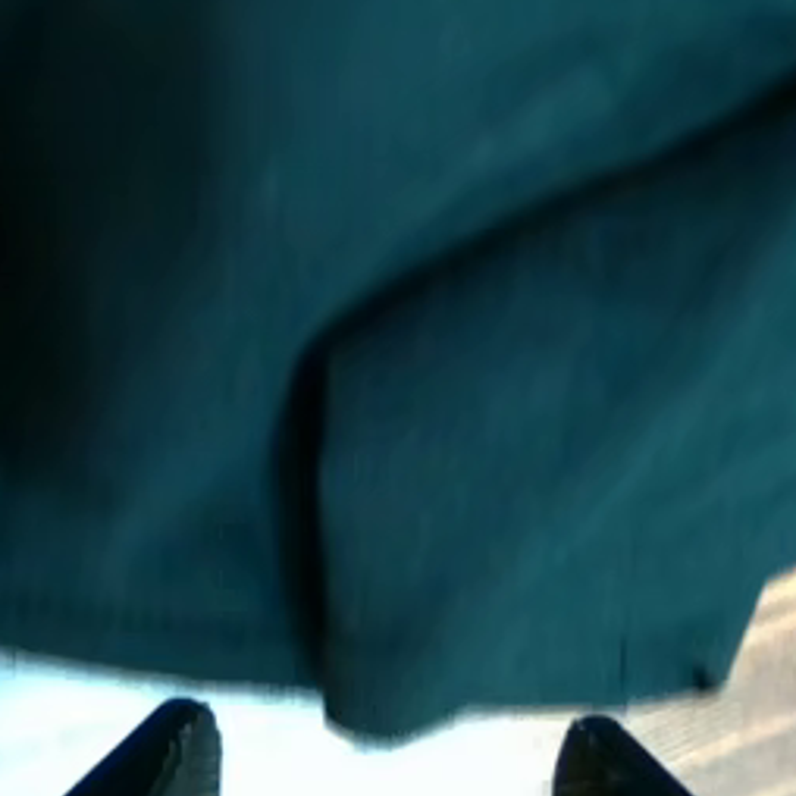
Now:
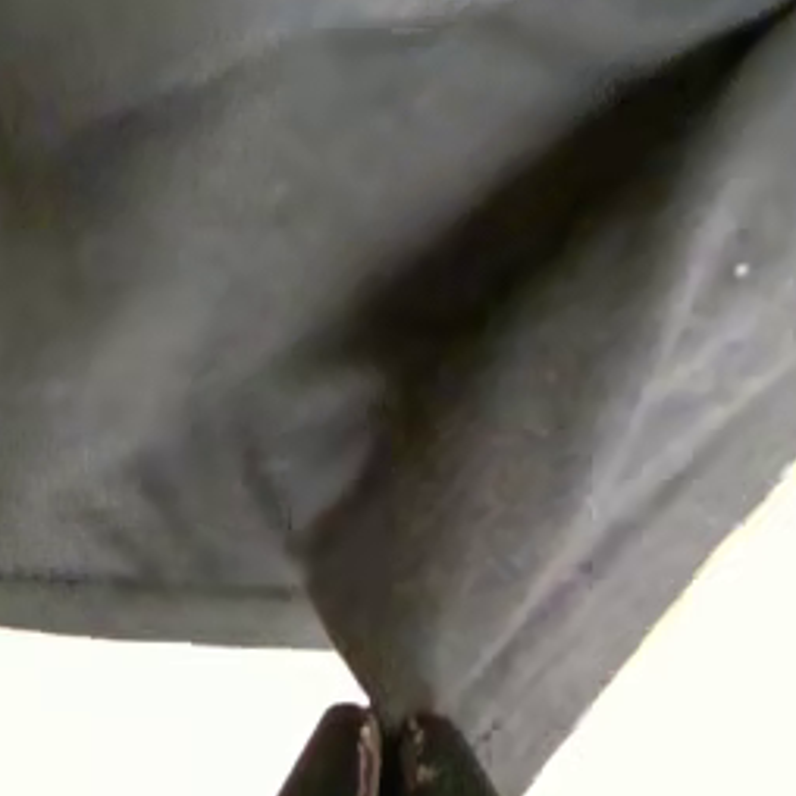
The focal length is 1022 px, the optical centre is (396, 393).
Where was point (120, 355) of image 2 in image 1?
[208, 376]
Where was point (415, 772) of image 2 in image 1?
on the gripper
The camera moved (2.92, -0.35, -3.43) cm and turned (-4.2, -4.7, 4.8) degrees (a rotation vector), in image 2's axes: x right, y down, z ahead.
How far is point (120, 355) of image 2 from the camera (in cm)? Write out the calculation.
Same point in image 1: (208, 376)
Lens distortion: small
Corrected for the turn = (208, 376) rotated by (4.2, 4.7, -4.8) degrees = (289, 314)
Disparity in x = 289 - 120 = 169 px
Pixels from centre = 289 - 396 = -107 px
Depth = (focal length * move right - pixels from centre * move ahead) / disparity = (1022 * 2.92 - (-107) * (-3.43)) / 169 = (2984.24 - 367.01) / 169 = 2617.23 / 169 = 15.5 cm
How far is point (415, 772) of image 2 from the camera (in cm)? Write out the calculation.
Same point in image 1: it moves with the camera, so can't triangulate
Depth by eye ~ 7.8 cm
